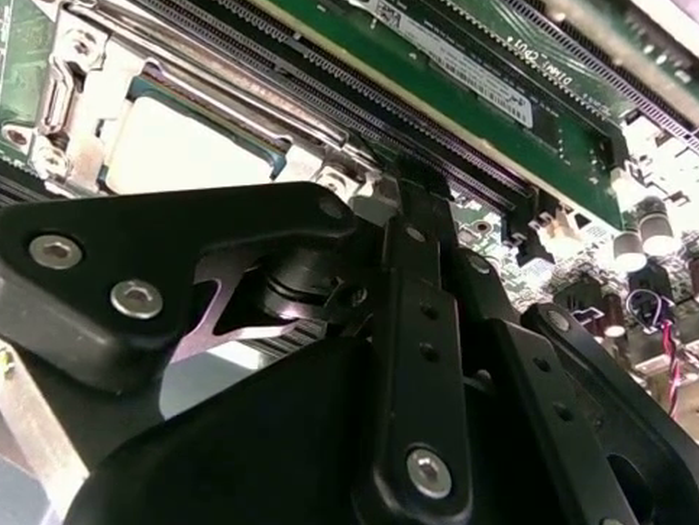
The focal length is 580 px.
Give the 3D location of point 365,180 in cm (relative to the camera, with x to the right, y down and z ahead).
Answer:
(0.4, -2.2, 15.1)

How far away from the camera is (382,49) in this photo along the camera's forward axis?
0.096 metres

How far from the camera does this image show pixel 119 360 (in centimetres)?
7.0

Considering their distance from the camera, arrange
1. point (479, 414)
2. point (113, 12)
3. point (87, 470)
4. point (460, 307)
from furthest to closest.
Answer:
point (113, 12)
point (460, 307)
point (479, 414)
point (87, 470)

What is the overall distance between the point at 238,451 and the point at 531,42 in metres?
0.100

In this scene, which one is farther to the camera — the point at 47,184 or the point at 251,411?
the point at 47,184

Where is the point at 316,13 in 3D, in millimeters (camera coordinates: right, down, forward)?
(-5, -40, 91)

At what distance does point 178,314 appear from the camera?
0.246 ft

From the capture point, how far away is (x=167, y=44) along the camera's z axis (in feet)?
0.438

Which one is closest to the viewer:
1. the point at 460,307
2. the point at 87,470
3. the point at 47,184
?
the point at 87,470

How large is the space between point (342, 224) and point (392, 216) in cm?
1.8

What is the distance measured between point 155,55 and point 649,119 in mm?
116

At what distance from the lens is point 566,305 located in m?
0.176

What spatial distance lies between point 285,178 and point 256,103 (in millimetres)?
22

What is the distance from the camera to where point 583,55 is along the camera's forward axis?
107mm

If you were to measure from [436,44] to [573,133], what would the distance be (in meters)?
0.038

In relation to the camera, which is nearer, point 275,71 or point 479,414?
point 479,414

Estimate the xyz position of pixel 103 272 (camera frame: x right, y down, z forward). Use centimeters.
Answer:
(-3.2, 0.1, 7.5)

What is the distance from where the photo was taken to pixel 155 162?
0.157m

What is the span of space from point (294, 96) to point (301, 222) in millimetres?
47

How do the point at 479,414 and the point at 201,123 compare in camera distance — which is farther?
the point at 201,123

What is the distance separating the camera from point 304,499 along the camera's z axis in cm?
6.2

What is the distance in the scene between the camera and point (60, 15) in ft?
0.425
